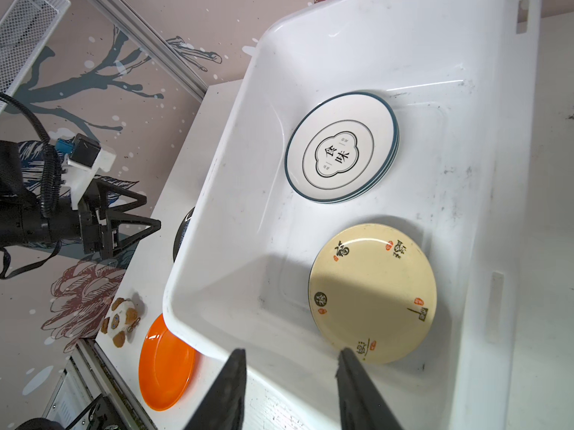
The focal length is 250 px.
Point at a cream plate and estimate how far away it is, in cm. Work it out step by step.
Pixel: (371, 288)
Edges: (314, 263), (432, 320)
Size in the image = √((432 − 314)² + (320 − 263)²) = 131 px
Actual size ≈ 15.2 cm
Distance = focal length × actual size / size in the image = 250 × 15.2 / 131 = 29.0 cm
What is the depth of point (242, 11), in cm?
50.1
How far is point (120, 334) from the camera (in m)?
0.53
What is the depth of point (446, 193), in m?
0.31
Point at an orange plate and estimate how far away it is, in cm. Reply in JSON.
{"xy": [166, 364], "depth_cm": 46.2}
